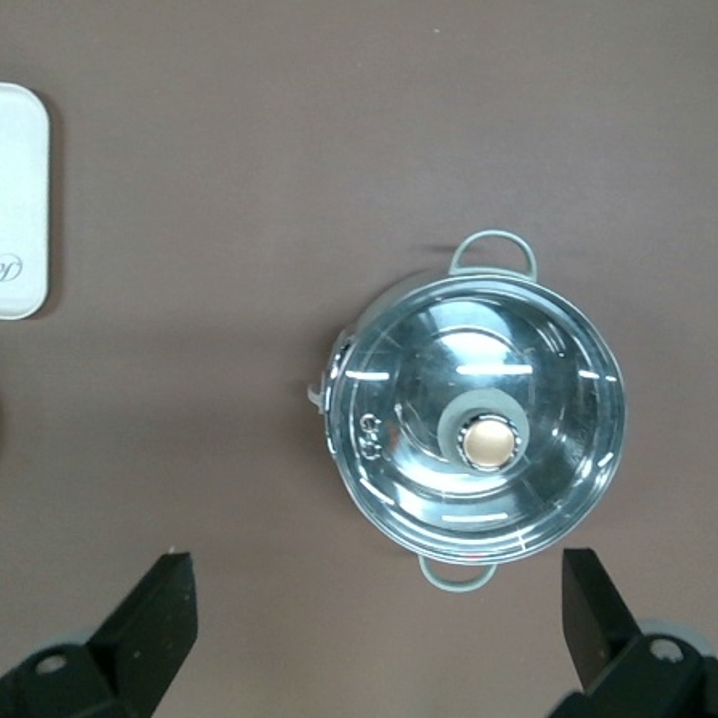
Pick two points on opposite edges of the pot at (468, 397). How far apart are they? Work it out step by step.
Physical size: about 24.2 cm
Edge pixels: (352, 496), (597, 332)
Size in pixels = sqrt((597 - 352)^2 + (496 - 332)^2) = 295 px
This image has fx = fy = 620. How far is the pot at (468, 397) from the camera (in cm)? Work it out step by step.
Distance = focal length * physical size / size in pixels = 620 * 24.2 / 295 = 50.9 cm
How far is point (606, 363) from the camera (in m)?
0.511
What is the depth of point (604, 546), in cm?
66.5
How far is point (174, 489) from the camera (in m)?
0.634
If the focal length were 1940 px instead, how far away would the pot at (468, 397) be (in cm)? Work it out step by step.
Distance = focal length * physical size / size in pixels = 1940 * 24.2 / 295 = 159.1 cm
